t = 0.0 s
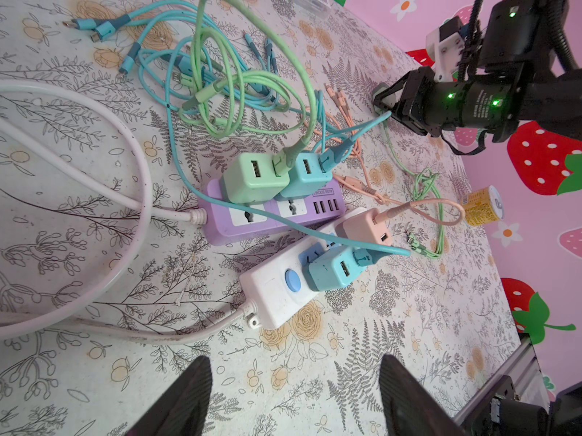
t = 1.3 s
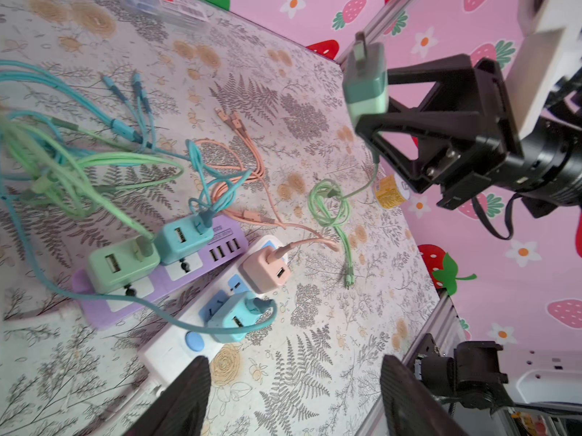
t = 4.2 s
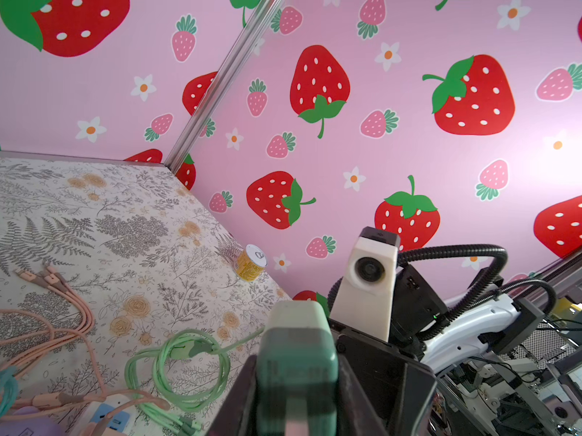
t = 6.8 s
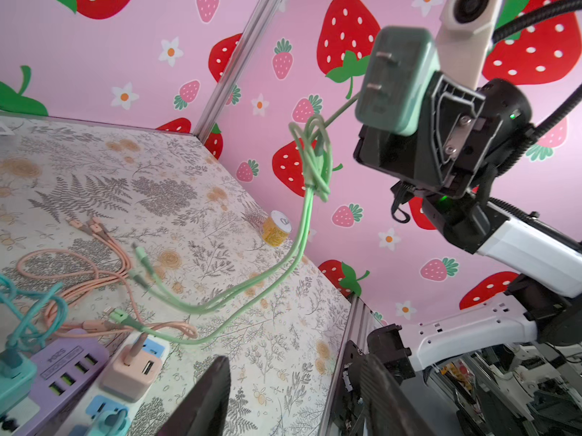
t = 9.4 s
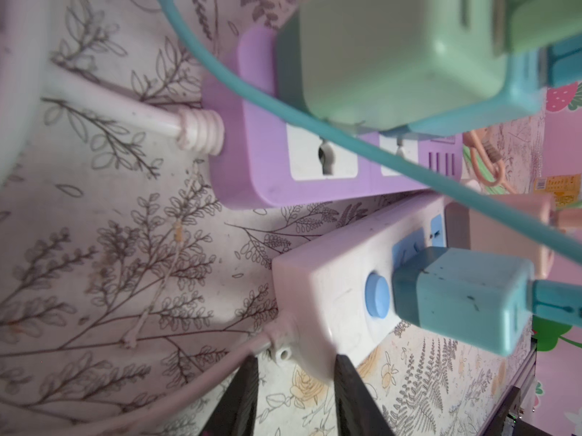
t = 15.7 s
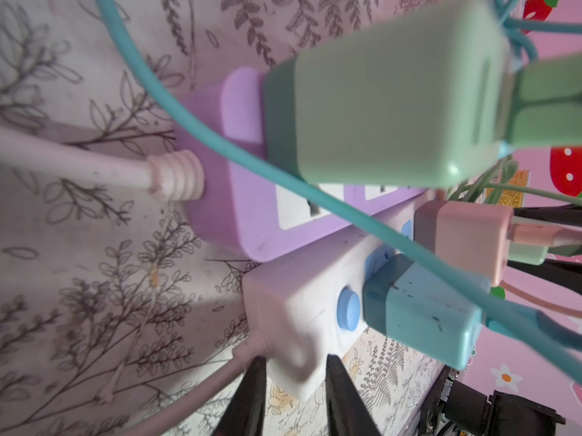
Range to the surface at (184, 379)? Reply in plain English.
I'd say 9.2 cm.
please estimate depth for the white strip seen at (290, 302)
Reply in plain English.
Somewhere near 8.6 cm.
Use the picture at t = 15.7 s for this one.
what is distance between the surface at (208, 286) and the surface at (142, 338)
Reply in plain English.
Just about 2.5 cm.
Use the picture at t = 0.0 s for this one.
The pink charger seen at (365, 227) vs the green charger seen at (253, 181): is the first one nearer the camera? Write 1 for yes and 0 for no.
0
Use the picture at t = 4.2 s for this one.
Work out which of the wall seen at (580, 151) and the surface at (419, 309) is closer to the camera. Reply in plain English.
I'd say the surface at (419, 309).
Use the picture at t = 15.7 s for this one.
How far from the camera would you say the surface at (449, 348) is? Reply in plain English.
About 9.7 cm from the camera.
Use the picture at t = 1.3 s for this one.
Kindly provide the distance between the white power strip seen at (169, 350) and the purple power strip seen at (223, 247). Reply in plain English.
That's roughly 10.6 cm.
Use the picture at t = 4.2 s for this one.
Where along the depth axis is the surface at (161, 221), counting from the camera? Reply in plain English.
It's 59.7 cm away.
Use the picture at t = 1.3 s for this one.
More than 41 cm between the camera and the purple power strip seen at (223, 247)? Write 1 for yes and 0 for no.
0
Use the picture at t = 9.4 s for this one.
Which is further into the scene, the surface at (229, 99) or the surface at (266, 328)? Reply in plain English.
Farther: the surface at (266, 328)
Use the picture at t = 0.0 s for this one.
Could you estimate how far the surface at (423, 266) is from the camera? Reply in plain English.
I'd say 41.1 cm.
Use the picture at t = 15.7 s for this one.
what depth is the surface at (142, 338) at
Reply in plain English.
That's 8.0 cm.
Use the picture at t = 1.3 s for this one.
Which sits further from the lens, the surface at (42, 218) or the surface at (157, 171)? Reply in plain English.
The surface at (157, 171) is the farther one.
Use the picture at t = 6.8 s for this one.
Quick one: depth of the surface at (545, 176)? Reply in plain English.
Close to 55.4 cm.
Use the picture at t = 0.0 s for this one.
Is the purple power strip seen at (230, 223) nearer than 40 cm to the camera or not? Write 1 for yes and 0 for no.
1
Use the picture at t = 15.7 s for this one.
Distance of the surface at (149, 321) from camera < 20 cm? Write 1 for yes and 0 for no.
1
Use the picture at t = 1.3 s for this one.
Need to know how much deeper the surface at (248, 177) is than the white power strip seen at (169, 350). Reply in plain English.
16.3 cm, approximately.
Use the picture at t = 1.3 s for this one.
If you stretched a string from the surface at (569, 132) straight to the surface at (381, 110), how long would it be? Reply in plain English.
~15.0 cm
